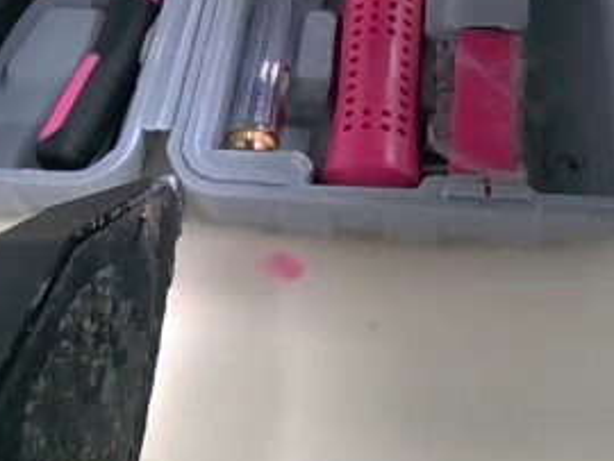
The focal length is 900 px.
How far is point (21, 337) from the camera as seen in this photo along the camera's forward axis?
0.222 ft

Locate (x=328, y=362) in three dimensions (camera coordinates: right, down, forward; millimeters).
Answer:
(5, 29, 204)

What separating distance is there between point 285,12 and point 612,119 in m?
0.092

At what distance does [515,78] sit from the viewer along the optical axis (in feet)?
0.734

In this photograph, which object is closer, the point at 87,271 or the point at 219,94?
the point at 87,271

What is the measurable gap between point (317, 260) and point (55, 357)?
0.145 meters

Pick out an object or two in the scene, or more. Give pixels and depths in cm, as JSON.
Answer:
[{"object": "pliers", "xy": [130, 5], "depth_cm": 23.9}, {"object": "pink driver", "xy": [376, 26], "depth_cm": 23.0}, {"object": "thin tester", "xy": [274, 35], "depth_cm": 23.7}, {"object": "bit block", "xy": [469, 1], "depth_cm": 23.6}]

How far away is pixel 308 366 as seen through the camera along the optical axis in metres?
0.204

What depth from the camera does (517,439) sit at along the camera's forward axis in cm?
19.6

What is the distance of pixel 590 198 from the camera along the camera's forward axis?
20.2cm

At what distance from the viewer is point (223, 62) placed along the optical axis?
8.96 inches

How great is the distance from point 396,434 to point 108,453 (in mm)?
123

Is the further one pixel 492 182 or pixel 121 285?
pixel 492 182

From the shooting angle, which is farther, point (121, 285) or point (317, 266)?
point (317, 266)

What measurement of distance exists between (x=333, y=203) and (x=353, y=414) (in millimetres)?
47

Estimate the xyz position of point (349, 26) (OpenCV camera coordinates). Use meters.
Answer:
(0.011, -0.054, 0.234)

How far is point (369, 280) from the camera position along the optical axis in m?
0.213

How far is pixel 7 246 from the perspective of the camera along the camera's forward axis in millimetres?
77
